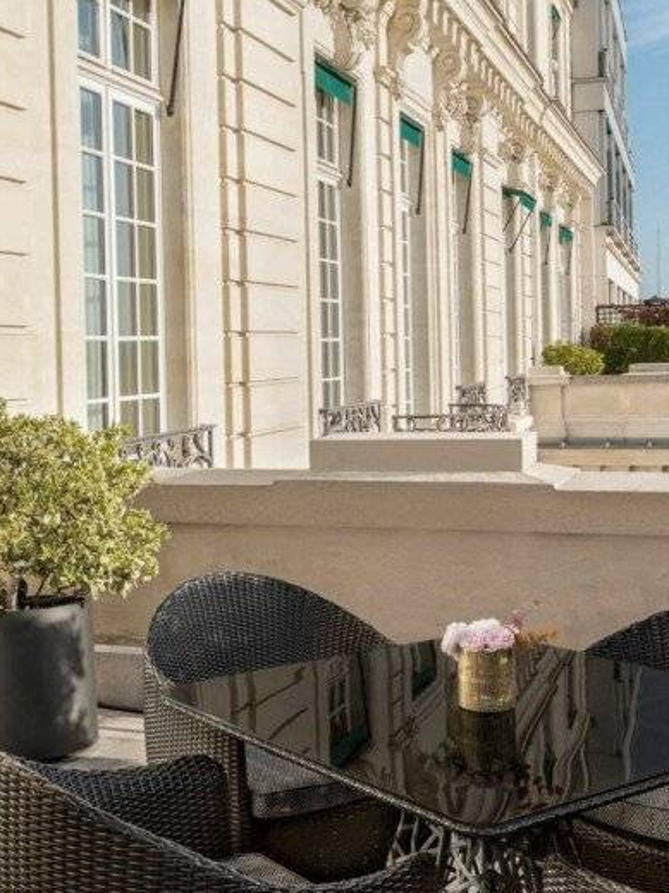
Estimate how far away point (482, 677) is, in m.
2.799
